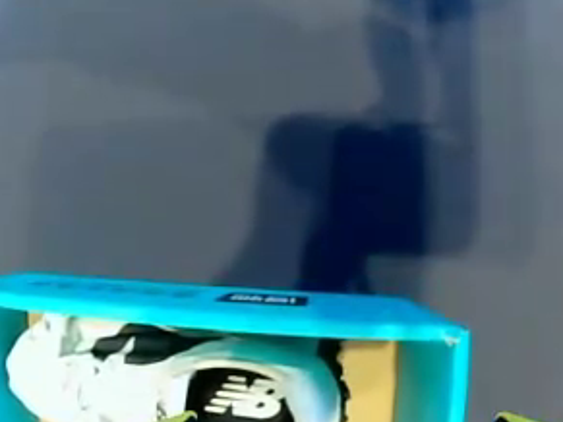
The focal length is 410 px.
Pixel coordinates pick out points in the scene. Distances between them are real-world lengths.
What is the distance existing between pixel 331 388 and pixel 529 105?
0.309 metres

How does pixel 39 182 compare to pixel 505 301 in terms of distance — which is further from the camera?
pixel 39 182

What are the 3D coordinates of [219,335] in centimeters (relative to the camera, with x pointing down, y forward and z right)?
(8.4, 27.0, -4.4)

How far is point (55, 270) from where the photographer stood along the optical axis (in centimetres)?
35.2

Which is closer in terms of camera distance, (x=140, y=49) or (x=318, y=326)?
(x=318, y=326)

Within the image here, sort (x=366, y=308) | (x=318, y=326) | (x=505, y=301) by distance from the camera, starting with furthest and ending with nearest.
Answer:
(x=505, y=301)
(x=366, y=308)
(x=318, y=326)

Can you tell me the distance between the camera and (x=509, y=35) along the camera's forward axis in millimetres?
338

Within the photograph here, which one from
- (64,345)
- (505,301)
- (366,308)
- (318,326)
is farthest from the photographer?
(505,301)

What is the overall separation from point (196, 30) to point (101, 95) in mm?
110

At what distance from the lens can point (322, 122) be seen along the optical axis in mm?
342

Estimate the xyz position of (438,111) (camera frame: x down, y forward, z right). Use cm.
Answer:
(-9.1, 33.5, 13.4)

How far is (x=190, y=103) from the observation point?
35.5 centimetres

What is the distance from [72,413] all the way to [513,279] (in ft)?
1.236

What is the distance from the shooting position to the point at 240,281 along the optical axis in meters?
0.333

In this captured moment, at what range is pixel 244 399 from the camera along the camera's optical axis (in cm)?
27.2

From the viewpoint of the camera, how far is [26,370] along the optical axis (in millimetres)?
270

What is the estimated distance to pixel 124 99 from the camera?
1.191 feet

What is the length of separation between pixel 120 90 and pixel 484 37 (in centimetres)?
35.1

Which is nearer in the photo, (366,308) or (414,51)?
(366,308)

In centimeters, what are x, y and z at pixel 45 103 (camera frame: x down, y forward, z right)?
(-12.0, 37.4, -25.3)

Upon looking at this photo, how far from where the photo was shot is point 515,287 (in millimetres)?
311

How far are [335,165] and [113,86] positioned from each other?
0.230m

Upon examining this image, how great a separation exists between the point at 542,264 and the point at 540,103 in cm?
15.6
